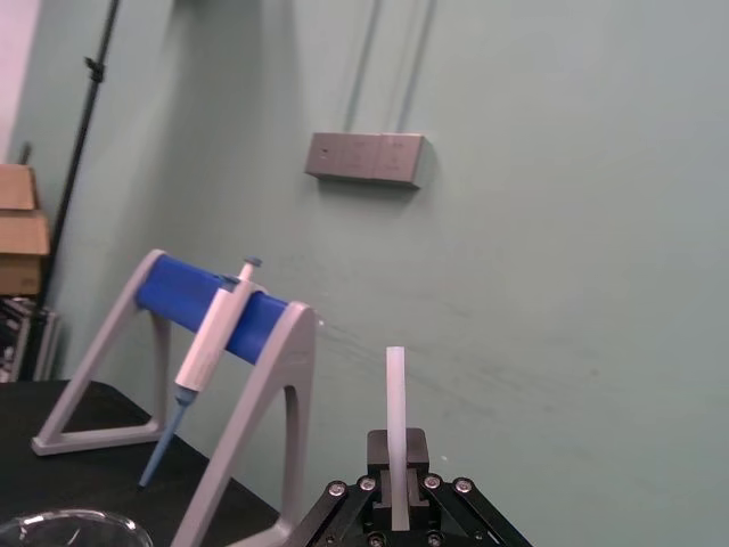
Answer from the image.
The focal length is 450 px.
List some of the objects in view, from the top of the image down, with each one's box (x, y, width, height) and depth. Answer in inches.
- black tripod stand: [18, 0, 102, 381]; 38.2 in
- wall outlet box: [305, 133, 120, 55]; 31.9 in
- cardboard box: [0, 165, 49, 130]; 59.5 in
- blue and white pipette stand: [31, 251, 286, 296]; 18.0 in
- white pipette: [138, 258, 123, 230]; 17.7 in

